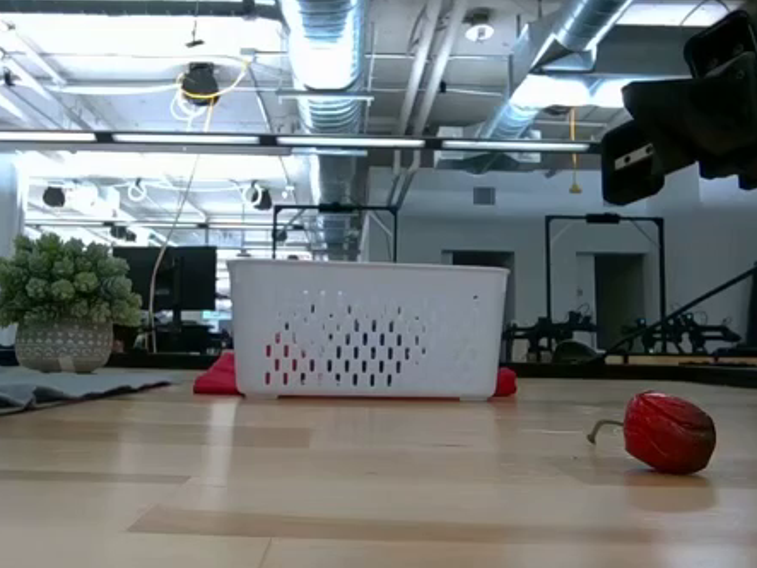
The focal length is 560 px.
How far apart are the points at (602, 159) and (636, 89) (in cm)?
12.1
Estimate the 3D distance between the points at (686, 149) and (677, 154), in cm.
0.9
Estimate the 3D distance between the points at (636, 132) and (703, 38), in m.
0.075
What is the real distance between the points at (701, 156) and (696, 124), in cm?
5.6
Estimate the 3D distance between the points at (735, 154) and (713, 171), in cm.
1.6
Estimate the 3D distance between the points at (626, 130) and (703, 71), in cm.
6.2
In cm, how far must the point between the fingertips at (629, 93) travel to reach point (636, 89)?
0.6
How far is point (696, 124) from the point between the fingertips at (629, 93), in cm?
4.4
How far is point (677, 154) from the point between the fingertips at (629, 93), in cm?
6.0
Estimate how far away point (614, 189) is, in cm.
45.5
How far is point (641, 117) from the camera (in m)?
0.357
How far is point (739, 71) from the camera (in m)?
0.350
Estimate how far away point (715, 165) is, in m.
0.390
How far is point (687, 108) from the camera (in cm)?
34.5
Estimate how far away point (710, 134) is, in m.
0.349
